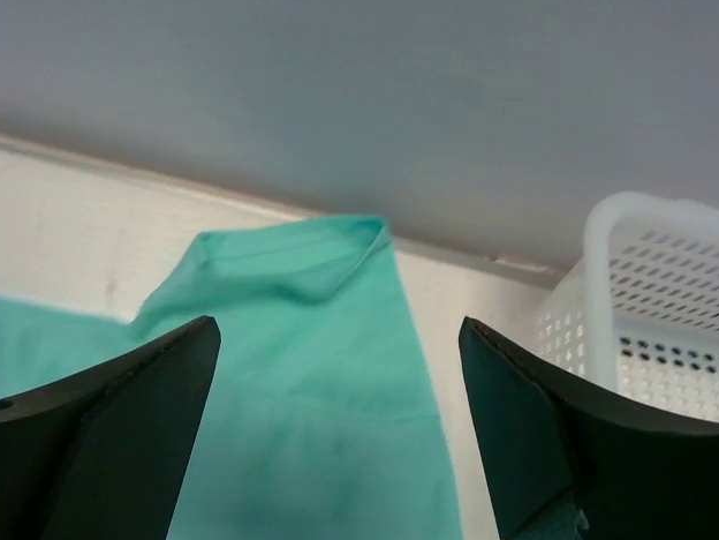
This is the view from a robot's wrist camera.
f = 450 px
Operator: Find the real distance, not the image one, between pixel column 363, row 271 and pixel column 617, row 184. Answer in m.
Robot: 0.155 m
Operator: Estimate how far from the lens pixel column 617, row 184 is. Answer in m.
Robot: 0.241 m
Operator: pixel column 214, row 404 vs pixel column 363, row 271, which is further away
Robot: pixel column 363, row 271
Operator: What's the z-distance of pixel column 89, row 47 from the camera? Answer in m.
Robot: 0.200 m
Operator: Say the depth of pixel column 406, row 306. Answer in m.
Robot: 0.299 m
Operator: How much distance separates the camera from pixel column 407, row 338? Answer in m.
Robot: 0.291 m
Operator: Estimate the distance between the camera and pixel column 63, row 340. Answer in m.
Robot: 0.238 m
